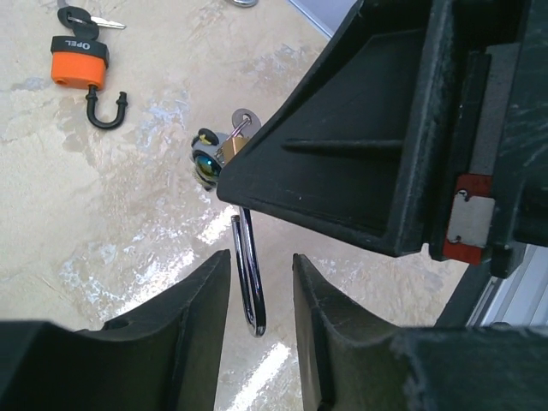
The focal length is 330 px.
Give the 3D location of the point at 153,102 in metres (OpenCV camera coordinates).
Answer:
(-0.126, -0.106, 0.332)

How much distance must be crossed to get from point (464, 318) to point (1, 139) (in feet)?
1.56

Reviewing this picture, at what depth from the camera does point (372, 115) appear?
0.308ft

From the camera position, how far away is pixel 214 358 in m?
0.12

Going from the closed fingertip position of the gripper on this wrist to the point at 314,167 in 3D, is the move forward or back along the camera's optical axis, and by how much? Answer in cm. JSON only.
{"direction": "back", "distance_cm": 4.5}

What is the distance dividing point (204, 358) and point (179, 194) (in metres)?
0.23

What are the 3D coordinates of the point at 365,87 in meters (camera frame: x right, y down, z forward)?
(0.025, -0.035, 0.096)

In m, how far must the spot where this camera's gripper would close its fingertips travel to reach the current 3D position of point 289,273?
0.17

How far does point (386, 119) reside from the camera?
0.299 ft

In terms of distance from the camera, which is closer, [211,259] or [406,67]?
[406,67]

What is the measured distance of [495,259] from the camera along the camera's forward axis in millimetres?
67

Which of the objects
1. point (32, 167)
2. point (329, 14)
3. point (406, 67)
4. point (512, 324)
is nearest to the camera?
point (406, 67)

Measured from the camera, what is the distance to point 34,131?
296 millimetres

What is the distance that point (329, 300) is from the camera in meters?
0.09

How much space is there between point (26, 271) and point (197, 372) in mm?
248

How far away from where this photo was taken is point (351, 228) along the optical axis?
0.09 meters

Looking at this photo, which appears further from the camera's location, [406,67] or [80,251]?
[80,251]

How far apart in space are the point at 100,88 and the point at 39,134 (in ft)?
0.22

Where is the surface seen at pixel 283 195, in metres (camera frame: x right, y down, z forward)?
(0.001, -0.004, 0.110)

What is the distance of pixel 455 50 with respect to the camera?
7.0 centimetres

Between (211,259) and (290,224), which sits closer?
(211,259)

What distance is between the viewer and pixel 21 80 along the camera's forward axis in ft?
1.01

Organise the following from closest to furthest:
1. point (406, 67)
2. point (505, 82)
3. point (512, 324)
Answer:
1. point (505, 82)
2. point (406, 67)
3. point (512, 324)

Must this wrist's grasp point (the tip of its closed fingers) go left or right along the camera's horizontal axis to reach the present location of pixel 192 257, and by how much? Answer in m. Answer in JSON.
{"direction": "left", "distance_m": 0.070}

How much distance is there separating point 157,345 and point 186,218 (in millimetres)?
254

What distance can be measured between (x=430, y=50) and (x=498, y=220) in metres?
0.04

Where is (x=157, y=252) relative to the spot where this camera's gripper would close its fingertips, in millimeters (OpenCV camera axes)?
(-98, 14, 144)
